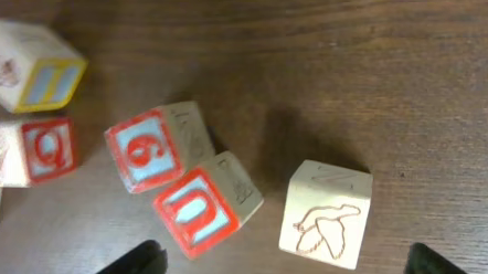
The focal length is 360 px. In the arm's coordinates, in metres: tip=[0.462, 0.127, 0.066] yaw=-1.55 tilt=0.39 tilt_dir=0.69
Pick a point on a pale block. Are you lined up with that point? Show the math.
Pale block: pixel (326, 211)
Going straight down, the gripper lands at: (309, 209)
Offset right in the picture ≈ 0.006 m
Offset up in the picture ≈ -0.001 m
Picture right, in the arm's axes = (cos(yaw), sin(yaw)) = (cos(-1.55), sin(-1.55)) = (0.021, -1.000)
Picture up, in the arm's axes = (-sin(yaw), cos(yaw)) = (1.000, 0.021)
Move = offset right × picture right + offset up × picture up = 0.006 × (0.021, -1.000) + (-0.001) × (1.000, 0.021) = (-0.001, -0.006) m
Target = tip + move = (0.462, 0.127) + (-0.001, -0.006) = (0.461, 0.121) m
Length of the move = √((-0.001)² + (-0.006)²) = 0.006 m
Lined up (within 0.02 m)? 0.006 < 0.02, so yes
